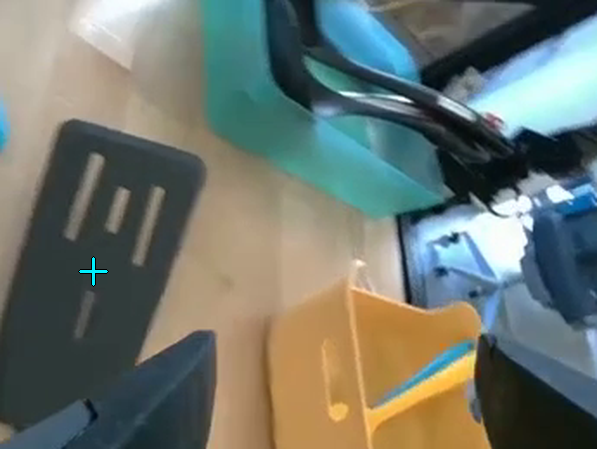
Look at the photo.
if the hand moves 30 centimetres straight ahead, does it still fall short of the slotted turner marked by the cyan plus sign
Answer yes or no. no
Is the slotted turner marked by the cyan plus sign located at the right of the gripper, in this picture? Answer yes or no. no
